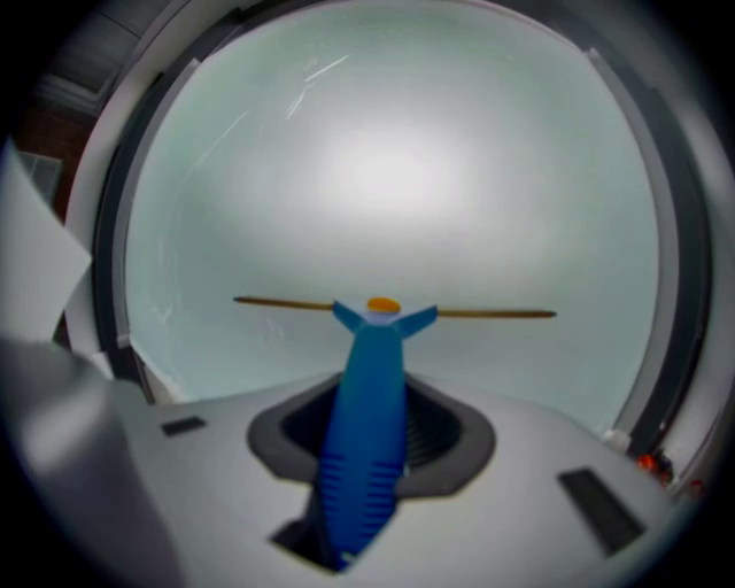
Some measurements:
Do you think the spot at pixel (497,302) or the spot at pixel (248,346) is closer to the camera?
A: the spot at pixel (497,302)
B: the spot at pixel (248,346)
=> A
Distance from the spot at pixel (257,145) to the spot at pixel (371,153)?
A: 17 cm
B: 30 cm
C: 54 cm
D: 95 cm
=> A
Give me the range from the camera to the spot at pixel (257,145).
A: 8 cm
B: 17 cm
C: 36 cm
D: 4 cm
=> B
